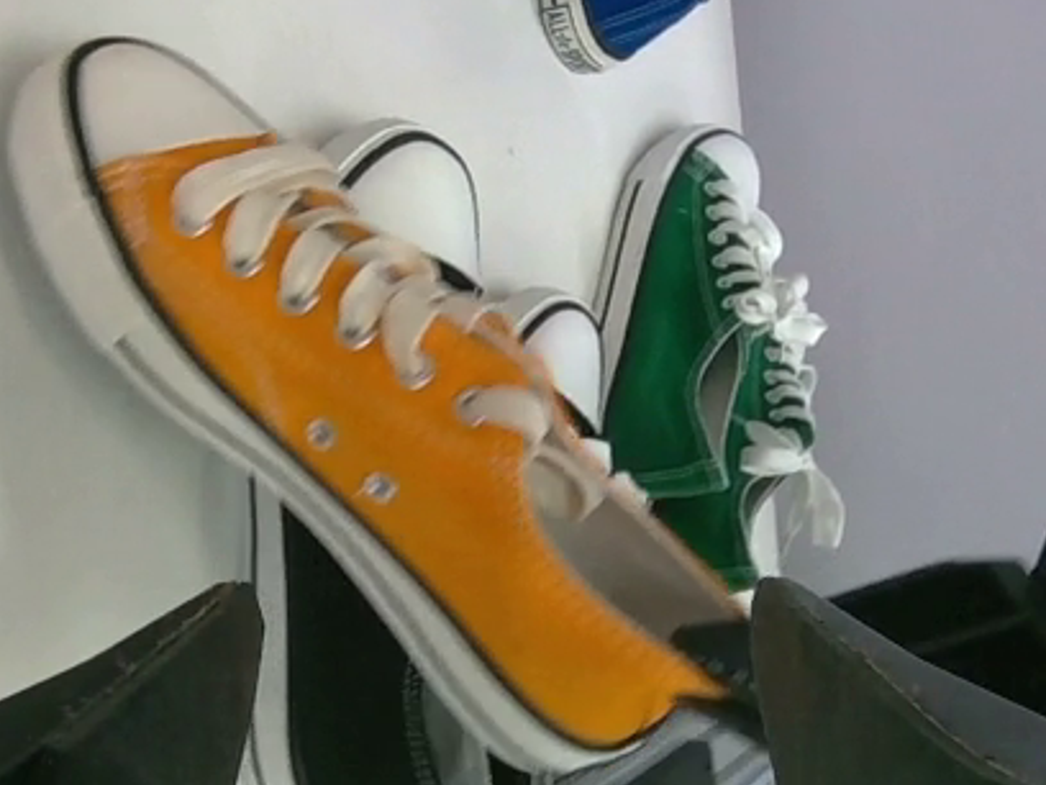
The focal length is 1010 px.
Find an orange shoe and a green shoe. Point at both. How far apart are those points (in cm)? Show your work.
Orange shoe: at (211, 257), depth: about 25.1 cm
Green shoe: at (683, 296), depth: about 51.4 cm
Offset in the image plane: about 17.2 cm
Depth offset = 51.4 - 25.1 = 26.3 cm
Straight-line distance = sqrt(offset in the image plane^2 + depth offset^2) = sqrt(17.2^2 + 26.3^2) = 31.4 cm
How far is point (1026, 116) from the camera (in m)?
0.64
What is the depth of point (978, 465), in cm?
67.9
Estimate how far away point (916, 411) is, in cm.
69.8
